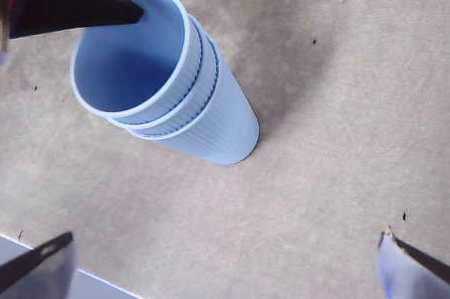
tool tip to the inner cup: 18.4 centimeters.
